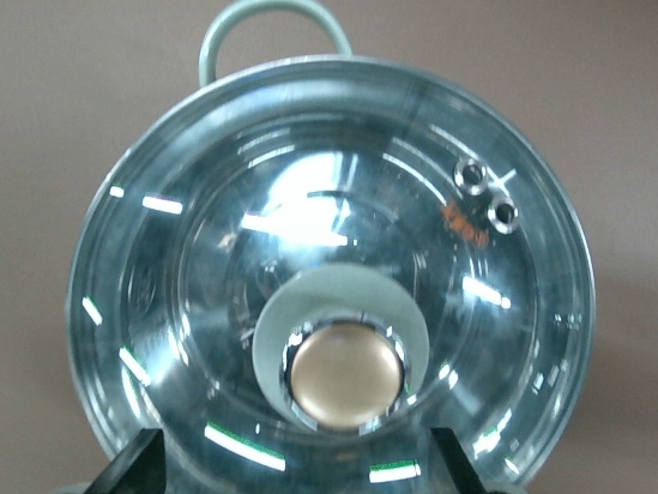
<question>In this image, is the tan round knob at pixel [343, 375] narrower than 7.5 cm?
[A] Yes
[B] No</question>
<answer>A</answer>
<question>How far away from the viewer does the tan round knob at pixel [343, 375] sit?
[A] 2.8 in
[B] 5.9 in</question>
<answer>B</answer>
